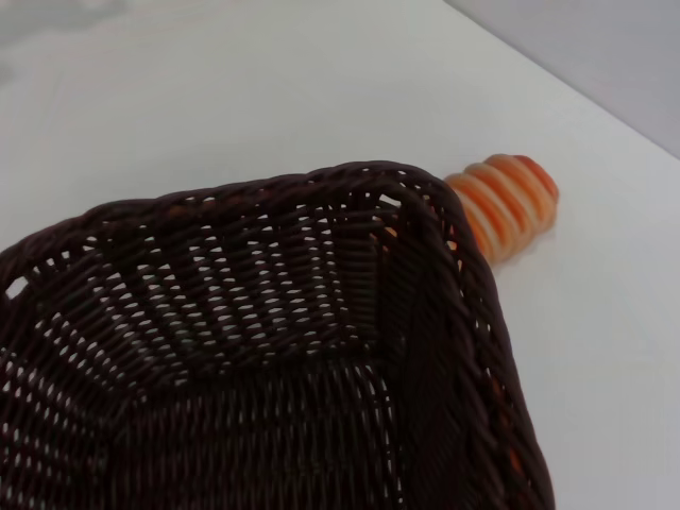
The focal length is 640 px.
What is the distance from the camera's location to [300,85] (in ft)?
1.691

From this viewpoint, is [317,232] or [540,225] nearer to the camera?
[317,232]

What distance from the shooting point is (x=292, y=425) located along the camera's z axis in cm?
32.4

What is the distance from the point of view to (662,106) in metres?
0.480

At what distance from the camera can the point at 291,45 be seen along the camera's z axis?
552 millimetres

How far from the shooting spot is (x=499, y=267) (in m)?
0.405

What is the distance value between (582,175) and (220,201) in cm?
29.8

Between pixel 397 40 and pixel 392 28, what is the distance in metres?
0.021

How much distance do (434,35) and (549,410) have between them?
1.211 feet

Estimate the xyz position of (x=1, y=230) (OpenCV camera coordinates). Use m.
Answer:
(-0.208, -0.016, 0.391)

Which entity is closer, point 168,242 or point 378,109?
point 168,242

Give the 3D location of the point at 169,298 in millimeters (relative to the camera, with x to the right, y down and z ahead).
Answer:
(-84, 20, 305)

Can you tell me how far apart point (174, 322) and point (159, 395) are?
0.044m

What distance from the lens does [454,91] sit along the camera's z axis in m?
0.527

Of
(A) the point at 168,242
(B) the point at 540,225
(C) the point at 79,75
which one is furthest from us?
(C) the point at 79,75

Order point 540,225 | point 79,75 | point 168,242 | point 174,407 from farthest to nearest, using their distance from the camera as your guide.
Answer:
point 79,75
point 540,225
point 174,407
point 168,242

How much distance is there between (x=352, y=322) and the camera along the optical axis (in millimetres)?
343

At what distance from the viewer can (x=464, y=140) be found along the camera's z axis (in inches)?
19.13

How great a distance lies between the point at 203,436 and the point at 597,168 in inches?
13.29

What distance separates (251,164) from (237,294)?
160 mm

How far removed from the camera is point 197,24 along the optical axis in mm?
561

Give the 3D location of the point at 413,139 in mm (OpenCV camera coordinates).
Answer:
(50, -88, 482)

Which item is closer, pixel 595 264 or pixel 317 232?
pixel 317 232
